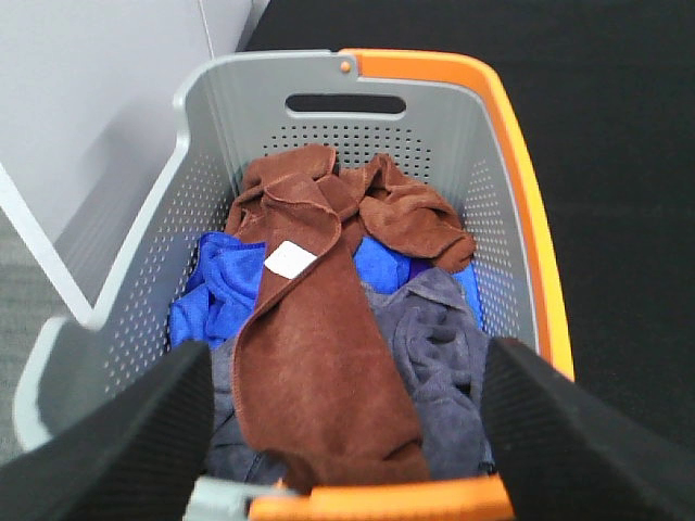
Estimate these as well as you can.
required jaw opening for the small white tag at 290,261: 28 millimeters
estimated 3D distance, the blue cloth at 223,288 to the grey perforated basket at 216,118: 161 millimeters
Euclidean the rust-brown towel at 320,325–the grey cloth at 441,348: 92 millimeters
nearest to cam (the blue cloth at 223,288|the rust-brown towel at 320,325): The rust-brown towel
